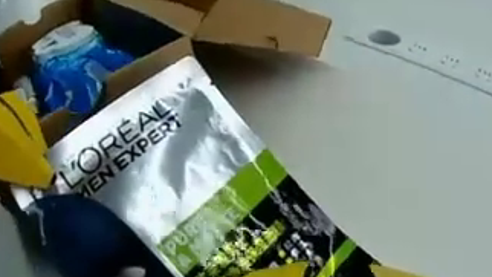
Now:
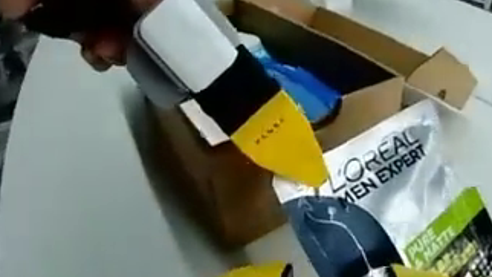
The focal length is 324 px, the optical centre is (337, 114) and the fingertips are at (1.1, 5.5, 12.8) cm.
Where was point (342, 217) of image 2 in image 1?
[73, 217]
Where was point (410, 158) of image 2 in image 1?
[159, 133]
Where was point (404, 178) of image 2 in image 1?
[149, 159]
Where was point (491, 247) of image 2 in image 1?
[311, 221]
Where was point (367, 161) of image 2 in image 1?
[105, 147]
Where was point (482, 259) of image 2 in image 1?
[295, 240]
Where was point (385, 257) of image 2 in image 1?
[130, 257]
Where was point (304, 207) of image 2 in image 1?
[36, 211]
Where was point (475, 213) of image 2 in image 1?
[277, 183]
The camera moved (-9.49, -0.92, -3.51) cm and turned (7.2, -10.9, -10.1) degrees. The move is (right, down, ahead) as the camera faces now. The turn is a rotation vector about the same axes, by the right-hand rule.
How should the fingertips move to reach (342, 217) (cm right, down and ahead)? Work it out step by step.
In image 1: (73, 217)
Lens distortion: too large to triangulate
Depth ≈ 14.5 cm
Right of the camera ≈ 0.2 cm
Down from the camera ≈ 4.8 cm
Offset = (right, down, depth) − fingertips = (0.2, 4.8, 14.5) − (1.1, 5.5, 12.8) = (-0.9, -0.7, 1.7) cm
Would closing now pinch that exact spot? no
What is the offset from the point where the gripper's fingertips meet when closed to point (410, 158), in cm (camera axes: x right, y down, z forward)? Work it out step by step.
In image 1: (159, 133)
Lens distortion: too large to triangulate
Depth ≈ 17.3 cm
Right of the camera = (x − centre x) × depth ÷ focal length = (410 − 337) × 17.3 ÷ 324 = 3.9 cm
Down from the camera = (y − centre y) × depth ÷ focal length = (158 − 114) × 17.3 ÷ 324 = 2.3 cm
Offset = (right, down, depth) − fingertips = (3.9, 2.3, 17.3) − (1.1, 5.5, 12.8) = (2.8, -3.2, 4.5) cm
Would closing now pinch that exact spot? no
